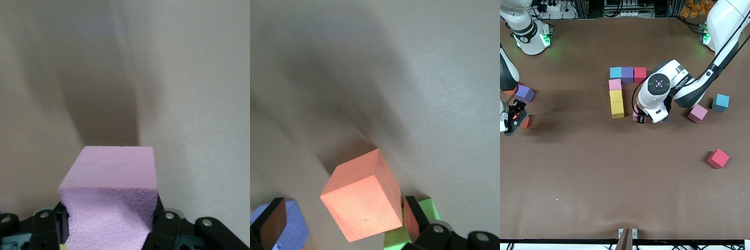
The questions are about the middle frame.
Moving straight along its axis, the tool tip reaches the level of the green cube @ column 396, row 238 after 3.9 cm.
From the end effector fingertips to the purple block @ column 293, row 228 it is 14.1 cm.
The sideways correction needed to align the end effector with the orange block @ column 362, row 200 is 1.5 cm right.
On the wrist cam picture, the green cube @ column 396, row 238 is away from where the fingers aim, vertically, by 6.3 cm down.
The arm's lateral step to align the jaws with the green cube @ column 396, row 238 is 5.0 cm right.
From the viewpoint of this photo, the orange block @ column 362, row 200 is 19.2 cm away.
